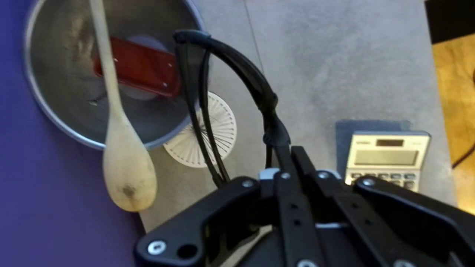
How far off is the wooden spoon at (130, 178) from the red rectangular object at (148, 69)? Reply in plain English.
roughly 12.7 cm
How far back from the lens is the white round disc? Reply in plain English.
36.6 cm from the camera.
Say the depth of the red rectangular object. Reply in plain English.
31.9 cm or so.
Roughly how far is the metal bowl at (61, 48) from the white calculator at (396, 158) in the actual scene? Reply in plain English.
I get 43.1 cm.
